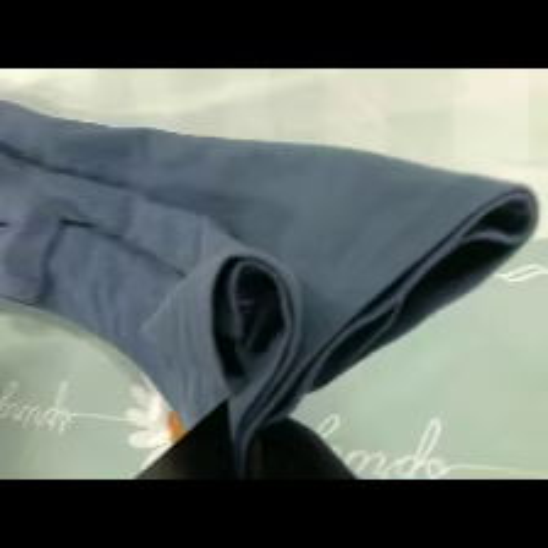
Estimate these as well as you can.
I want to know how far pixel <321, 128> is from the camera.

0.368 meters

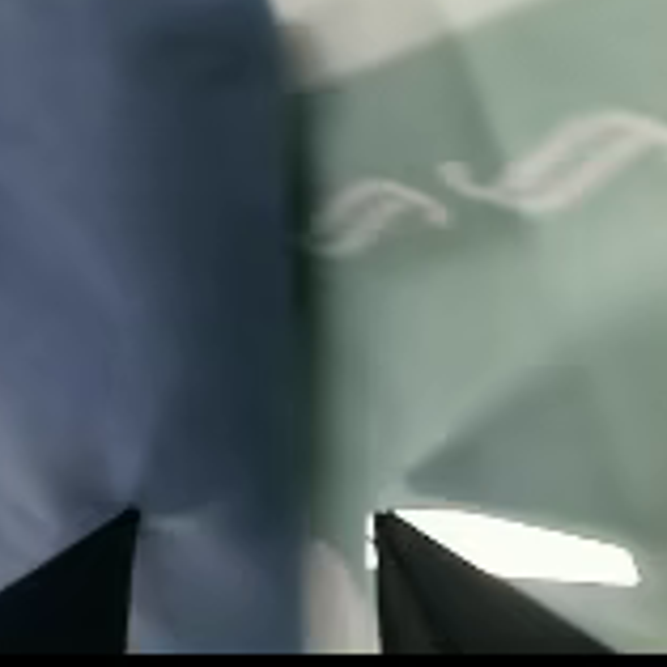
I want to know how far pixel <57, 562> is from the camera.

0.159 meters

